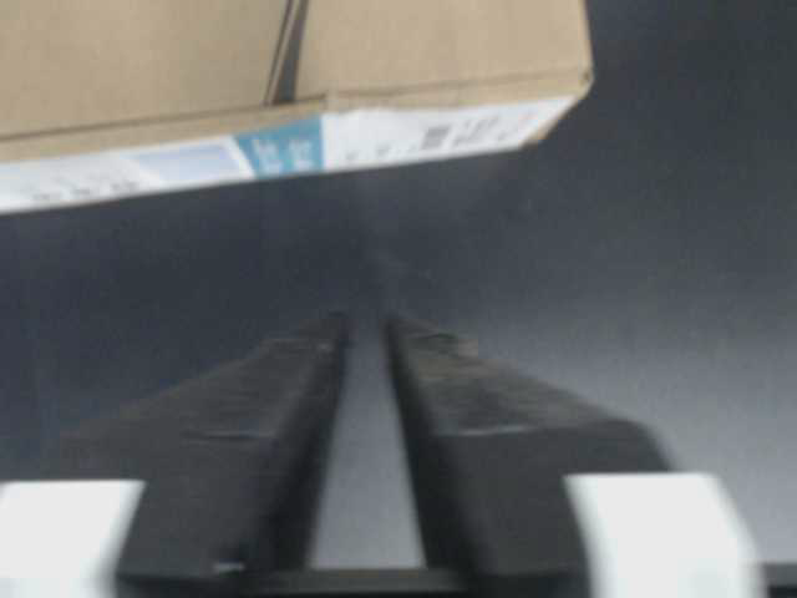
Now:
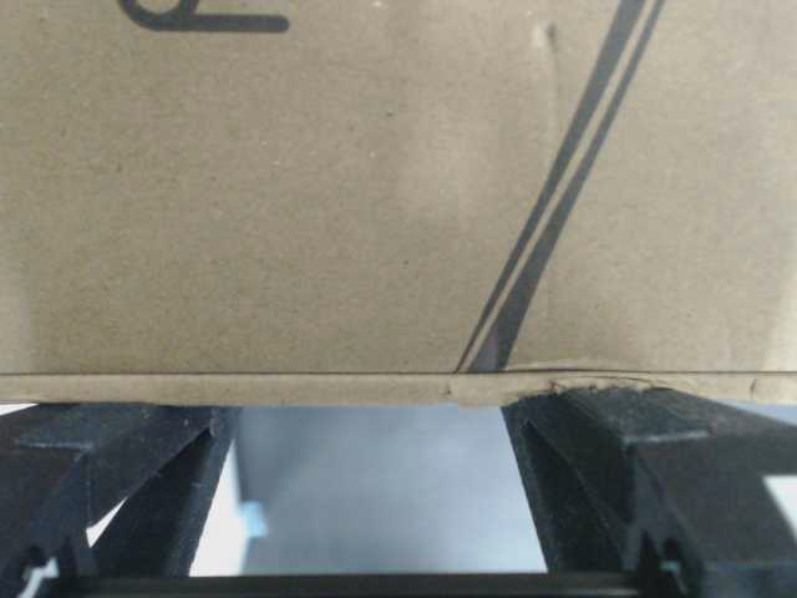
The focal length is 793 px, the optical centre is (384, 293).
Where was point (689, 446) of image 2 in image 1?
on the gripper
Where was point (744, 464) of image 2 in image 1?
on the gripper
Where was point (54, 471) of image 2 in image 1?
on the gripper
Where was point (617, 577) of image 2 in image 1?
on the gripper
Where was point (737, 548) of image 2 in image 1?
on the gripper
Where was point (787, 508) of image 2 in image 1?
moved
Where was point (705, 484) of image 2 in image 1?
on the gripper
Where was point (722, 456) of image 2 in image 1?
on the gripper
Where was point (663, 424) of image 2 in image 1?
on the gripper
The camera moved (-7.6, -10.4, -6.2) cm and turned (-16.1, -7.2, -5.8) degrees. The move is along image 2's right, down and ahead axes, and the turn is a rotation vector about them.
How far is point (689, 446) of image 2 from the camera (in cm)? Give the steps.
In image 1: it moves with the camera, so can't triangulate
Depth by eye ≈ 8.6 cm
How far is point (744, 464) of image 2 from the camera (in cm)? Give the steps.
In image 1: it moves with the camera, so can't triangulate
Depth by eye ≈ 8.2 cm
